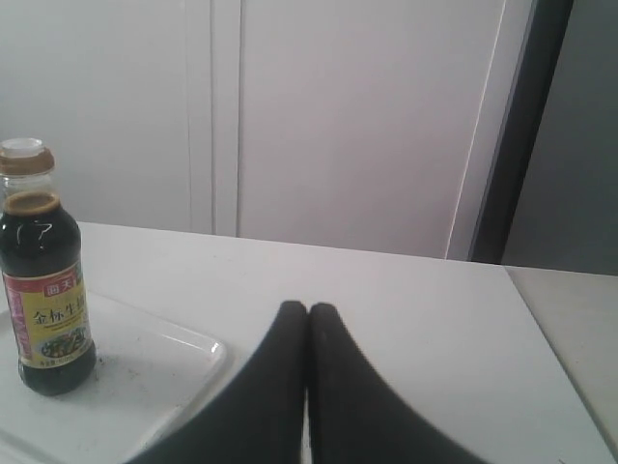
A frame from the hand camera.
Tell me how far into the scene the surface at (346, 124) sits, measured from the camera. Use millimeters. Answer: approx. 1122 millimeters
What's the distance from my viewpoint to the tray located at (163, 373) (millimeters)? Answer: approx. 481 millimeters
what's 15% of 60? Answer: 15% of 60 is 9.
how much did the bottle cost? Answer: Can't tell from the photo.
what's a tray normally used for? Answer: It's for holding or carrying several items at once.
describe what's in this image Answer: A bottle of dark liquid with a yellow and red label stands on a white tray on a white surface, with dark gripper tips poking in from the bottom.
